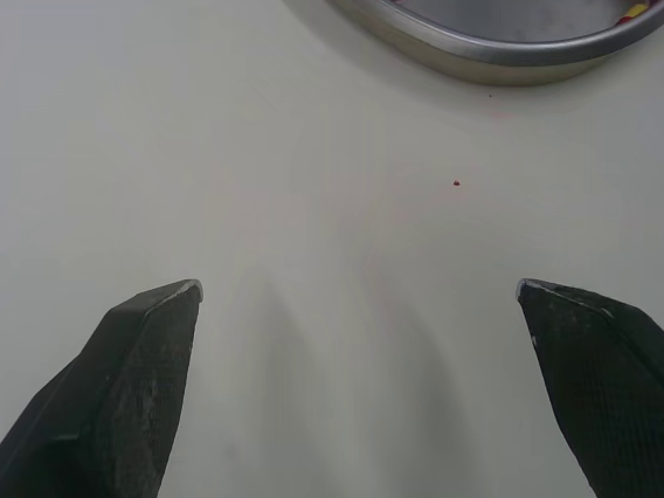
Prompt: Compared with pixel x=138, y=434, is pixel x=371, y=369 farther from the camera?
Response: yes

Prompt: Depth estimate for pixel x=151, y=333, please.
Response: The depth is 7.2 centimetres.

Prompt: Camera-wise, pixel x=316, y=221 or pixel x=607, y=377, which is closer?
Response: Pixel x=607, y=377, I think.

Prompt: Pixel x=336, y=358 is less than 20 centimetres from camera, true?
Response: yes

Prompt: depth of pixel x=607, y=41
Response: Looks like 15.1 centimetres.

Prompt: What is the direct line distance between pixel x=336, y=358 and pixel x=151, y=333?
Response: About 7.7 centimetres apart.

